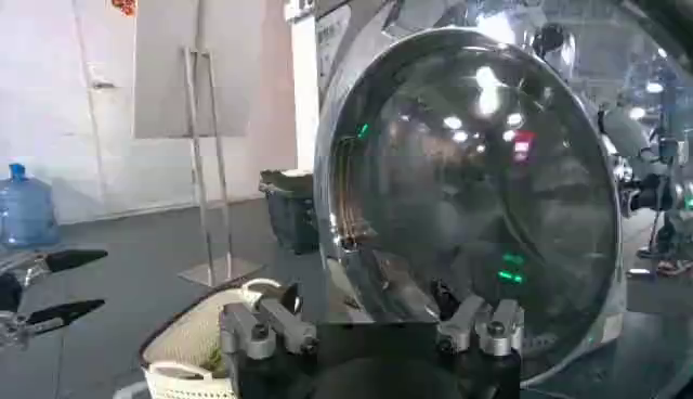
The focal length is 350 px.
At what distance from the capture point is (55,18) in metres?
2.529

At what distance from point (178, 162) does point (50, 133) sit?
0.868 m

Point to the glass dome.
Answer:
(476, 184)

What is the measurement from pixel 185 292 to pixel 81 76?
2.213 meters

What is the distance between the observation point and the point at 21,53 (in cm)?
245.3

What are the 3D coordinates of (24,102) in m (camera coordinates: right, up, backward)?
(-2.304, 0.723, -2.478)

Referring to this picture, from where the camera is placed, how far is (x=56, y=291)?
4.938ft

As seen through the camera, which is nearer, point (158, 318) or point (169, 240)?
point (158, 318)

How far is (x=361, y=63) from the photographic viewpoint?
0.579m

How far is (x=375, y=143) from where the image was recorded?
0.637 metres

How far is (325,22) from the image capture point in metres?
0.659

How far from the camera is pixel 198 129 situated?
165.8cm

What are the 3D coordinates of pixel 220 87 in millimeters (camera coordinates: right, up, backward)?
(-623, 567, -1702)

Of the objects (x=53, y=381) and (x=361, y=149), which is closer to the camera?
(x=361, y=149)

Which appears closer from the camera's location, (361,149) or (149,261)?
(361,149)

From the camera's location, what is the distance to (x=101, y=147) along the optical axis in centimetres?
270.6

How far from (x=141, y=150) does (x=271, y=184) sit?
67.18 inches

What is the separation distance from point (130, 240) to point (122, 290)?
2.761 feet
